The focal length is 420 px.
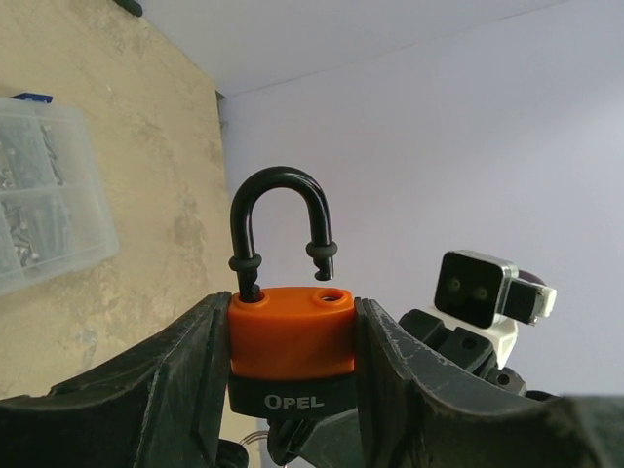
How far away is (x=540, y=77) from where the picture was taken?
0.683 m

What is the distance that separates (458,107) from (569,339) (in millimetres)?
410

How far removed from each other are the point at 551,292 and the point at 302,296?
18.7cm

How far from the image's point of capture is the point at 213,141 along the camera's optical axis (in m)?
0.728

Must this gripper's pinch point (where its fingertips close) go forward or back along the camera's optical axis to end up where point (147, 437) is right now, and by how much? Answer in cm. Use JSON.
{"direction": "back", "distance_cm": 8.0}

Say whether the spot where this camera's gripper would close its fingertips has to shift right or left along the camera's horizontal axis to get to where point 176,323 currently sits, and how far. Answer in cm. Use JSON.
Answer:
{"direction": "left", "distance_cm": 2.9}

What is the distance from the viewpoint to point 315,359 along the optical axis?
5.08 inches

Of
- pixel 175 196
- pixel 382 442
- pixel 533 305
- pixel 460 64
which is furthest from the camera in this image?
pixel 460 64

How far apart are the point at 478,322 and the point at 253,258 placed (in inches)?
7.10

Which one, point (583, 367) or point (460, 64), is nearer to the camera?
point (583, 367)

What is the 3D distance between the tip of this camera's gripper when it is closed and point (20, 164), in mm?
274

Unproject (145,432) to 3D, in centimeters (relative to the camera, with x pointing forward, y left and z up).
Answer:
(6.7, 2.7, -3.2)

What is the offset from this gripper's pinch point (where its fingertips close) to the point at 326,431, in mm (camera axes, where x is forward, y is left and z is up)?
(10, -12, -50)

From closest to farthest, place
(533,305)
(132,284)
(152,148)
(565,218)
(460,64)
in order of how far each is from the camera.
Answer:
(533,305) → (132,284) → (152,148) → (565,218) → (460,64)

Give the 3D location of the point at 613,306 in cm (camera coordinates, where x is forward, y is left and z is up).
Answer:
(61.2, -44.8, -10.8)

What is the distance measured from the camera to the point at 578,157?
2.138ft

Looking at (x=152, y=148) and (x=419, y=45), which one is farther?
(x=419, y=45)

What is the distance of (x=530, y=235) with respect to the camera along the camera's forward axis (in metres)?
0.657

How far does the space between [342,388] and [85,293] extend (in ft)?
1.131

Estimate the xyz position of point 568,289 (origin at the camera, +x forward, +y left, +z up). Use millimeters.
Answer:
(632, -393, -84)

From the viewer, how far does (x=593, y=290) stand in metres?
0.622

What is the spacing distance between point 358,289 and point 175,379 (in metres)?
0.651

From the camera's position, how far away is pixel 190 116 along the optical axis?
26.18 inches

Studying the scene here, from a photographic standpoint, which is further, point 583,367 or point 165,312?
point 583,367

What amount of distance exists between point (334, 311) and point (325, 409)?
0.031m

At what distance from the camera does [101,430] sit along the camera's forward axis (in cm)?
5.3

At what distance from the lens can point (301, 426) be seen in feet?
0.501
